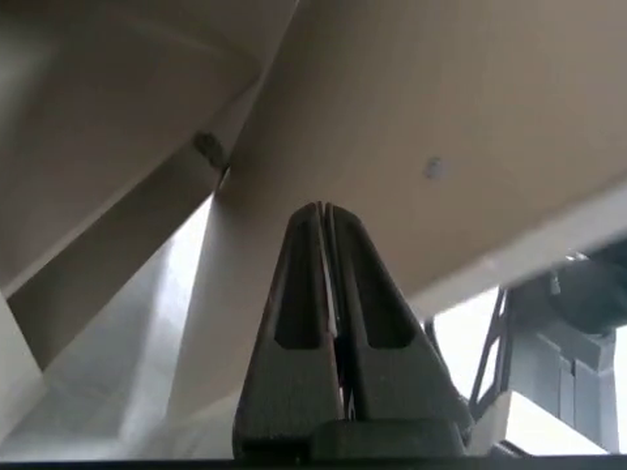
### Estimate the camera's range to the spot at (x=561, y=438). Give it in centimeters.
41.1 cm

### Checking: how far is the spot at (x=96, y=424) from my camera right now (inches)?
24.8 in

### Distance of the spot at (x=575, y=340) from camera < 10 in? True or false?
false

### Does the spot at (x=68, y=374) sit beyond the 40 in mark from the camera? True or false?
false

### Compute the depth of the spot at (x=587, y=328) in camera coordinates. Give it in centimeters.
43.7 cm

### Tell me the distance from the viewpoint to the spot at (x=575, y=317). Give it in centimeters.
43.9 cm

